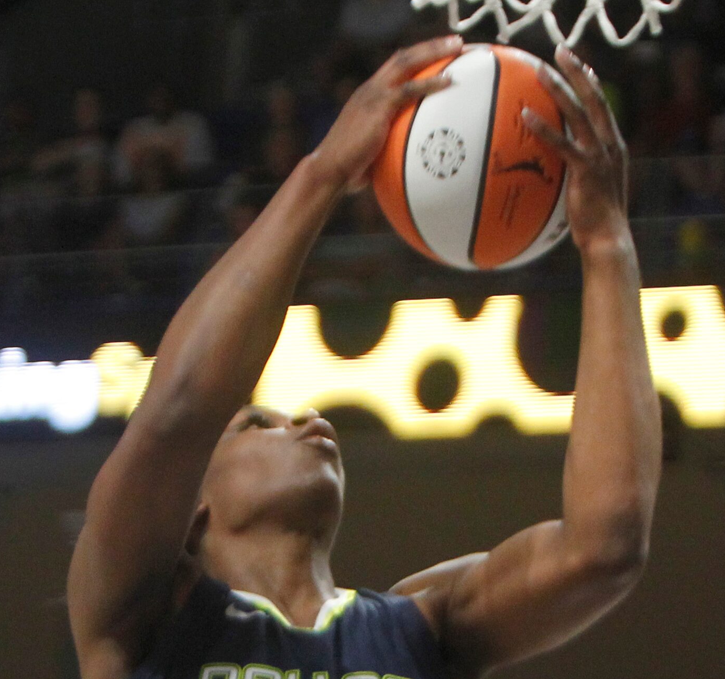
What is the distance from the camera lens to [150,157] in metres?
13.4

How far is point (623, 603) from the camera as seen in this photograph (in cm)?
1130

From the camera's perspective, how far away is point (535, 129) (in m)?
3.93

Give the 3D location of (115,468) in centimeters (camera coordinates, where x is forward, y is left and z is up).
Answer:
(366, 29, -15)

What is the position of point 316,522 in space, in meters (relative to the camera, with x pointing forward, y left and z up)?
(4.39, 0.06, -0.25)

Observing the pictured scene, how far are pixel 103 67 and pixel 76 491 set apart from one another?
5.57 m

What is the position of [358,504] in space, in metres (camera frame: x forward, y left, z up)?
(10.82, 0.02, -0.57)

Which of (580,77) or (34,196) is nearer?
(580,77)

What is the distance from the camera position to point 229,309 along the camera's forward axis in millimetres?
3691

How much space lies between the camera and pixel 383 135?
392 cm

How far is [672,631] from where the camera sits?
10.9 metres

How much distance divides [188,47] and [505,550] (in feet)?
39.5

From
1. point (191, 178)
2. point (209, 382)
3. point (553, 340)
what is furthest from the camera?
point (191, 178)

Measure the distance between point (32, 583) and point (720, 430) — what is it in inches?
124

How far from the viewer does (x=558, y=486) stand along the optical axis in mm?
10376

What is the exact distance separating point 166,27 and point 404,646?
40.4ft

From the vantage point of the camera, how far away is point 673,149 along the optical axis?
483 inches

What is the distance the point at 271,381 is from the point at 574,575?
631cm

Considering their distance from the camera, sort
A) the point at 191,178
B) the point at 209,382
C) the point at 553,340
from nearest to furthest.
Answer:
the point at 209,382 → the point at 553,340 → the point at 191,178

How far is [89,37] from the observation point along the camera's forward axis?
16929 mm

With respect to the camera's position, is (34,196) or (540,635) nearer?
(540,635)

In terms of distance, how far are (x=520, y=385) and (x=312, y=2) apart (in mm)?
6031

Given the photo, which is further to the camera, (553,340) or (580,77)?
(553,340)
